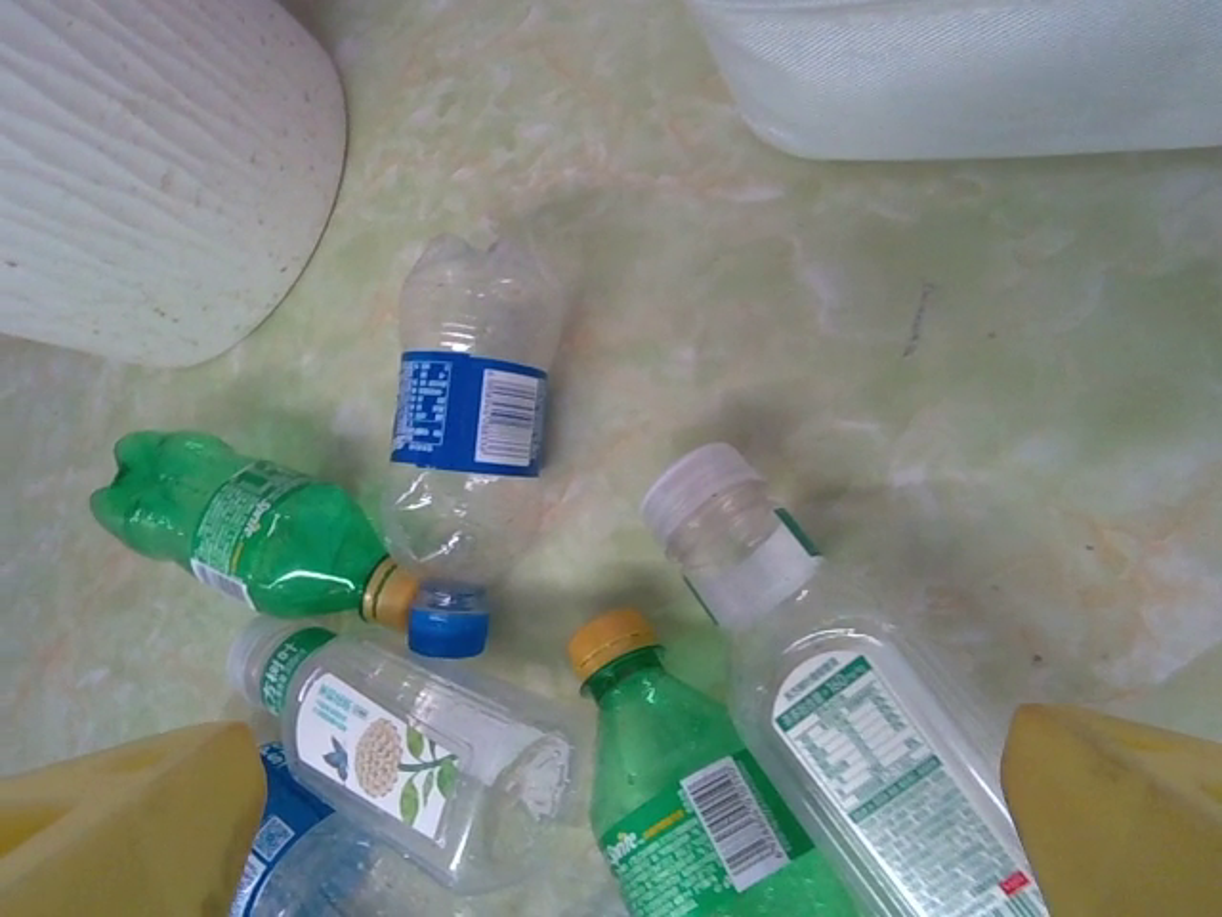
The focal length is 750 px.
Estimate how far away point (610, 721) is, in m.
0.238
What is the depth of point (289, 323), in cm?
39.5
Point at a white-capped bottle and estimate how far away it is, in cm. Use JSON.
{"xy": [846, 711], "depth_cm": 18.8}
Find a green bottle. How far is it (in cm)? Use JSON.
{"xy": [273, 535], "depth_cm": 29.8}
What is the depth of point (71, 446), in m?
0.462
